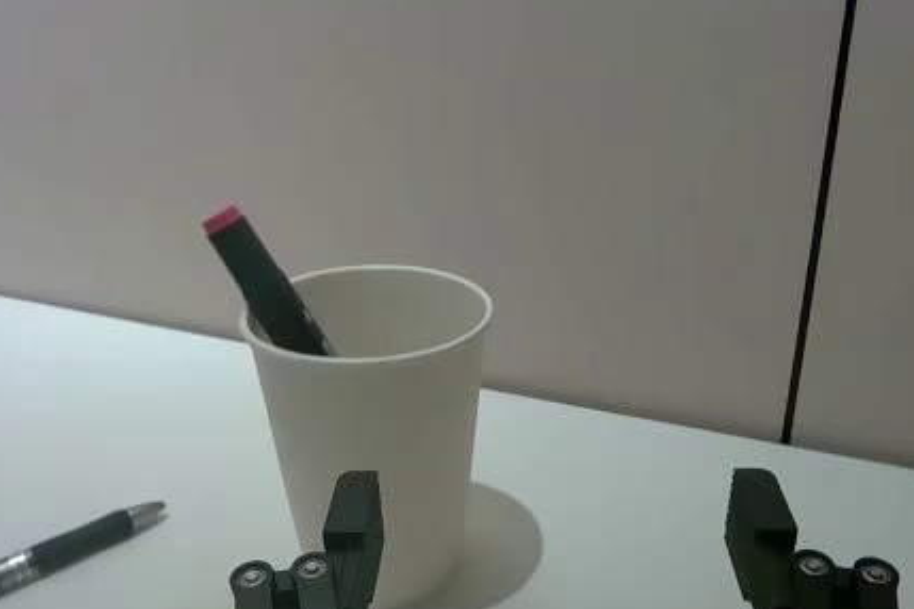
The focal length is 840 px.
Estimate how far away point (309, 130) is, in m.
0.473
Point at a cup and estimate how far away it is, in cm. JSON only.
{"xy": [386, 407], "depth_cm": 27.0}
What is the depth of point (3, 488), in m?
0.392
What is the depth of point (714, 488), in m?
0.396
